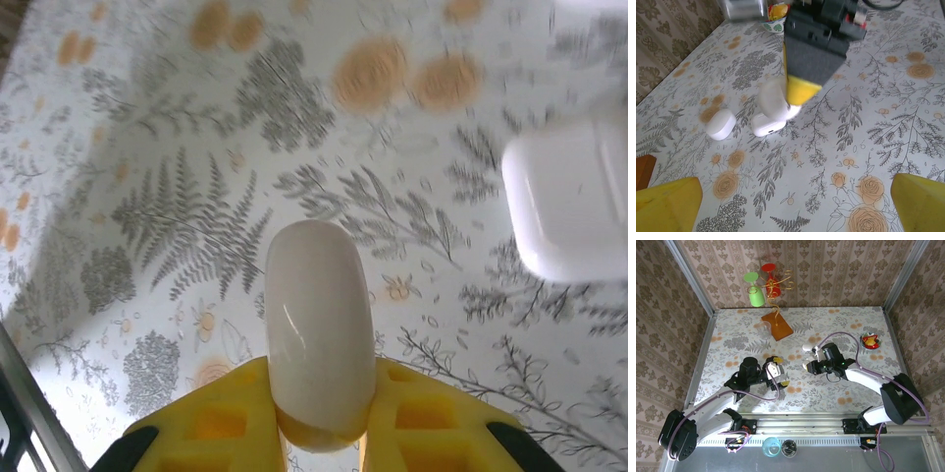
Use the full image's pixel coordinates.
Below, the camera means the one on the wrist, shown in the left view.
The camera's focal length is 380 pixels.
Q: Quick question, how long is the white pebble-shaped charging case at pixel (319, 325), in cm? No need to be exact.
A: Around 5 centimetres.
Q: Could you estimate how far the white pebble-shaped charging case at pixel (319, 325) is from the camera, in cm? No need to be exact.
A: Around 7 centimetres.
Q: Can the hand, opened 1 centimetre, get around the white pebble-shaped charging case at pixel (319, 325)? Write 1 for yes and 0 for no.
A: 0
